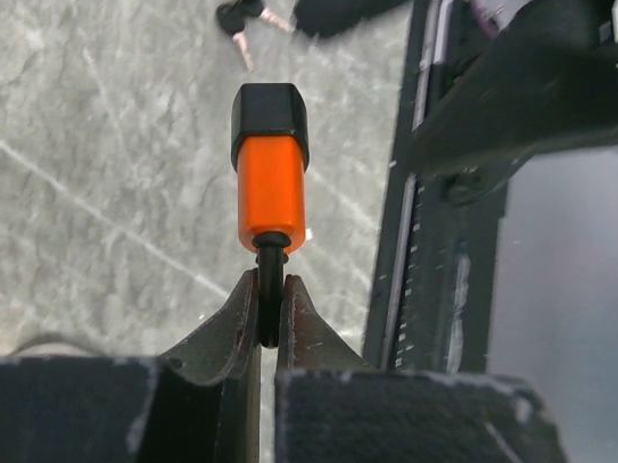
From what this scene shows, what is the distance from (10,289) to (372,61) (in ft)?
1.131

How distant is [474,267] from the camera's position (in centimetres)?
45.7

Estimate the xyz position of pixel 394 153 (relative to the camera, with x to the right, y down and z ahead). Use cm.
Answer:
(8.0, -7.4, 42.2)

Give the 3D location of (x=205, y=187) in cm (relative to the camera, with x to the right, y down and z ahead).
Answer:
(-7.7, -3.3, 32.9)

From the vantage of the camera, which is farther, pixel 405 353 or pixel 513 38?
pixel 405 353

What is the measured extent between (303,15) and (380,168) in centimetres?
31.3

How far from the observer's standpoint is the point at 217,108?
338 millimetres

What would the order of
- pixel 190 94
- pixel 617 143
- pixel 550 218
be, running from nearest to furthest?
pixel 617 143 → pixel 190 94 → pixel 550 218

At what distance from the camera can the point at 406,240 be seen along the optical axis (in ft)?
1.396

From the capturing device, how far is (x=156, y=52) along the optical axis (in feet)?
1.043

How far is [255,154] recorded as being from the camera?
11.9cm

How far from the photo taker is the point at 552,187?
21.07 inches

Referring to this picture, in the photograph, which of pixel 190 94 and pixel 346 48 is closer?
pixel 190 94

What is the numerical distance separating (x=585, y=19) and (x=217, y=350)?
179 mm

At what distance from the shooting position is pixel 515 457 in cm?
3.0

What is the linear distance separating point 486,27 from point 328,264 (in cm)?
32.8

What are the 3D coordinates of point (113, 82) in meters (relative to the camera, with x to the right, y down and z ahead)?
(-0.135, -0.103, 0.302)

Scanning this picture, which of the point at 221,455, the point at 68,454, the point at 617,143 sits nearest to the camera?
the point at 68,454

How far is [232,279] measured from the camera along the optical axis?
1.098 ft

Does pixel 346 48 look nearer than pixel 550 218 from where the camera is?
Yes

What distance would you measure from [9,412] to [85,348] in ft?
0.939

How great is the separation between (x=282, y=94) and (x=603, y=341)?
2.010 feet

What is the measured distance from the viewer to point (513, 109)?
0.563ft
